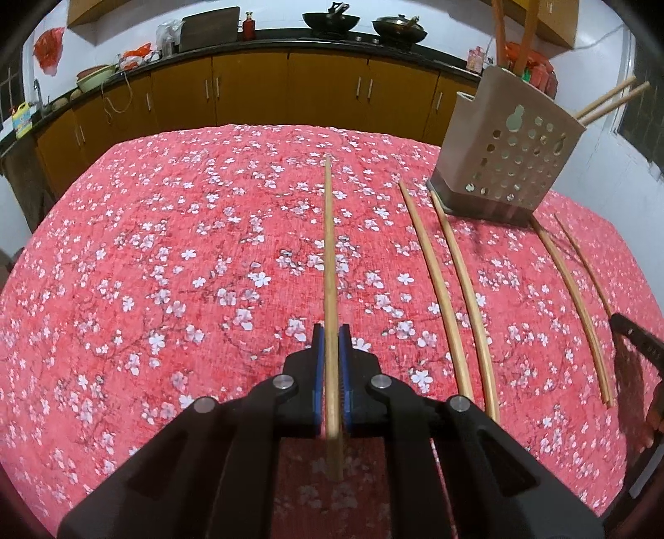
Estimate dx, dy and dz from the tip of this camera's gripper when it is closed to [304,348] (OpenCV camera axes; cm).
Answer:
(-1.3, 0.5, -0.5)

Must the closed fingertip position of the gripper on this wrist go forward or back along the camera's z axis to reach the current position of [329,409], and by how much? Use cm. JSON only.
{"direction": "back", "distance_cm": 3.4}

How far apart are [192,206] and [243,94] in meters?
1.196

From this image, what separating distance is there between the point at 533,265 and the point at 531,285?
3.4cm

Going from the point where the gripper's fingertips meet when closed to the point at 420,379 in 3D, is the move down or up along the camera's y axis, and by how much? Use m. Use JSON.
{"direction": "down", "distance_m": 0.022}

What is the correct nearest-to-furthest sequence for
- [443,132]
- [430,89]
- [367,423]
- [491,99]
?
[367,423] → [491,99] → [430,89] → [443,132]

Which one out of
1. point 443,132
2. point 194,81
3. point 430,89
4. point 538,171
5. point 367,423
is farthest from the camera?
point 443,132

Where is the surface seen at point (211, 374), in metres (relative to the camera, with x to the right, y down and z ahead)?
(-0.059, 0.052, 0.109)

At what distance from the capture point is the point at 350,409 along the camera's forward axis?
0.064 metres

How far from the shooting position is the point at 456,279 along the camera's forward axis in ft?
0.544

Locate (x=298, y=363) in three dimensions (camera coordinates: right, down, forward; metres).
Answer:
(-0.011, 0.032, 0.083)

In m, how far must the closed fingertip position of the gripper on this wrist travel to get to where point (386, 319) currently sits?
0.035

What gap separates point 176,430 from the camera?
0.047 m

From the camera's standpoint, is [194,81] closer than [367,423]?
No

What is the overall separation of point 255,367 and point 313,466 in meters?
0.056

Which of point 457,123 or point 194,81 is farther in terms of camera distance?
point 194,81

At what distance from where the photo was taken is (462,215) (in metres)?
0.218

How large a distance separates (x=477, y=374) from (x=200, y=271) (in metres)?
0.180

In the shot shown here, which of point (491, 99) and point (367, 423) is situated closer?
point (367, 423)

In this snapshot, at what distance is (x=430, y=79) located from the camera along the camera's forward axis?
95.6 cm

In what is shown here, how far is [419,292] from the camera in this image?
155 mm

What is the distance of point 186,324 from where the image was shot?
0.407 feet

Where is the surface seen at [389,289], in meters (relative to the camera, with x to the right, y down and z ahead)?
(0.036, 0.012, 0.155)

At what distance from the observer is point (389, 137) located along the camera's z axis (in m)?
0.313

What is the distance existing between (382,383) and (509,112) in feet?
0.673

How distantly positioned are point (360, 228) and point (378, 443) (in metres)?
0.144

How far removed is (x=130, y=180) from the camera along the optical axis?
0.685 feet
